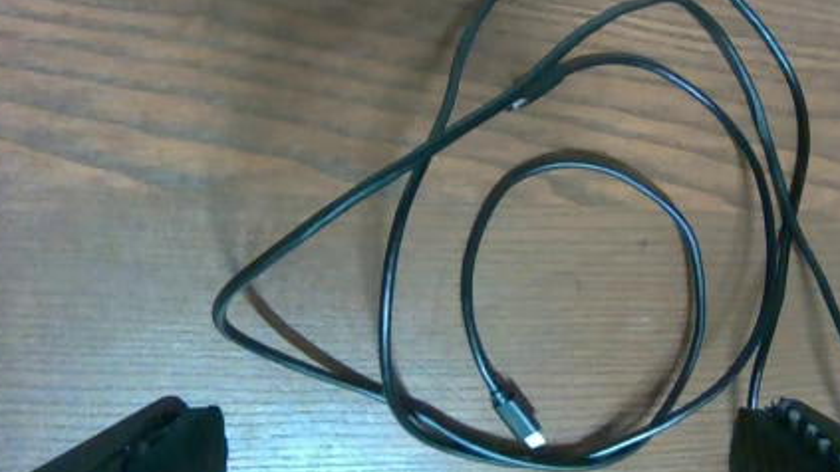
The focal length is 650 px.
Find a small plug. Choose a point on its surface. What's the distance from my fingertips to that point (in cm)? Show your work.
Where the fingertips would meet: at (476, 437), depth ≈ 9.5 cm
Small plug: at (511, 405), depth ≈ 27.8 cm
Forward = object depth − fingertip depth = 27.8 − 9.5 = 18.3 cm
Right of the fingertips ≈ 1.3 cm
Down from the fingertips ≈ 5.1 cm
Straight-line distance = √(forward² + right² + down²) = √(18.3² + 1.3² + 5.1²) = 19.0 cm
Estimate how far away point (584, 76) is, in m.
0.30
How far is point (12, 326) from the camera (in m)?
0.23
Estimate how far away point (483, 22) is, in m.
0.29
